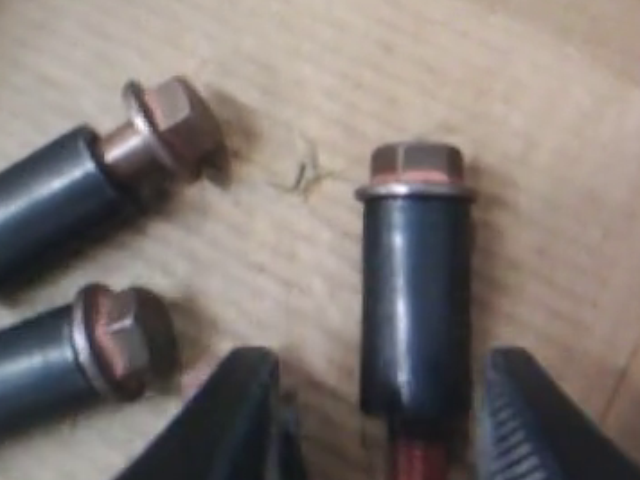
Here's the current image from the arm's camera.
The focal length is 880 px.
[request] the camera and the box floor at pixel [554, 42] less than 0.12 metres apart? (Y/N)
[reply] N.
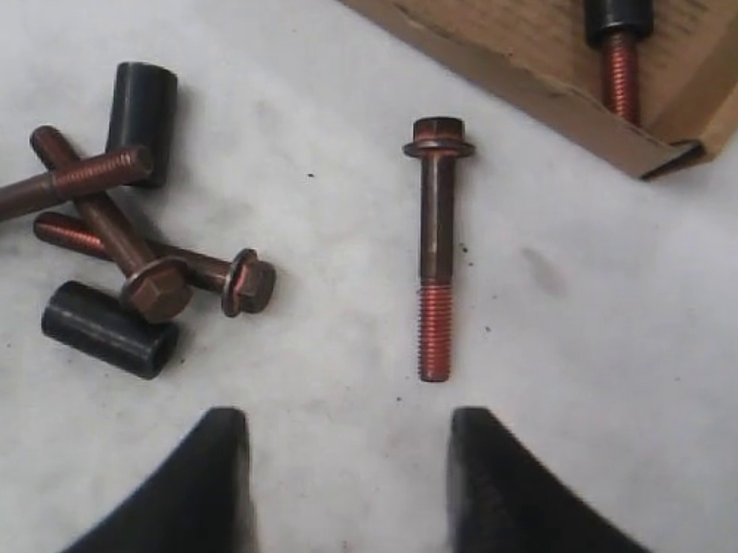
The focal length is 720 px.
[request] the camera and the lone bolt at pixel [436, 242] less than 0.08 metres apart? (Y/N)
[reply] N.
